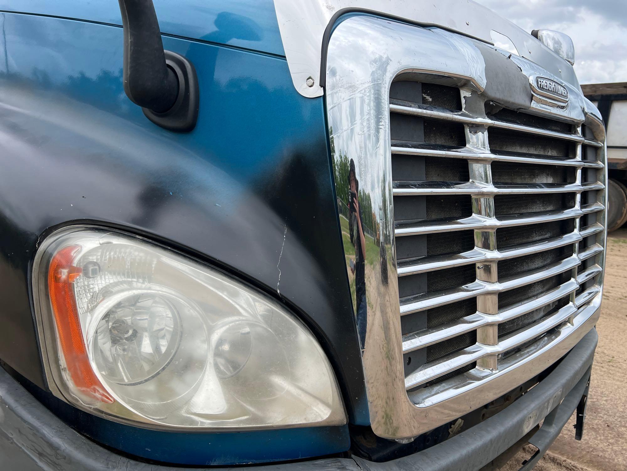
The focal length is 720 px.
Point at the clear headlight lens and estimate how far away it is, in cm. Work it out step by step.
Location: (173, 341)
Opposite edges: (35, 285), (341, 406)
Apparent size = √((341 - 35)² + (406 - 285)²) = 329 px
Real size ≈ 61.1 cm
Distance from the camera = focal length × real size / apparent size = 720 × 61.1 / 329 = 133.7 cm
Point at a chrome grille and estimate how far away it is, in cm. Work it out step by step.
Location: (459, 216)
Opposite edges: (437, 28), (481, 405)
Apparent size = √((481 - 437)² + (405 - 28)²) = 380 px
Real size ≈ 82.8 cm
Distance from the camera = focal length × real size / apparent size = 720 × 82.8 / 380 = 156.9 cm
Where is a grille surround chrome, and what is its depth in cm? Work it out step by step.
Location: (372, 173)
Opposite edges: (407, 25), (485, 402)
Apparent size = √((485 - 407)² + (402 - 25)²) = 385 px
Real size ≈ 78.3 cm
Distance from the camera = focal length × real size / apparent size = 720 × 78.3 / 385 = 146.4 cm
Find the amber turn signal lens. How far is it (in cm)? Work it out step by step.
Location: (71, 323)
Opposite edges: (56, 253), (89, 396)
Apparent size = √((89 - 56)² + (396 - 253)²) = 147 px
Real size ≈ 27.2 cm
Distance from the camera = focal length × real size / apparent size = 720 × 27.2 / 147 = 133.2 cm
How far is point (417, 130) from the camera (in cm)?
149.9
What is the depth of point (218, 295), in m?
1.342
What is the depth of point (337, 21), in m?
1.405
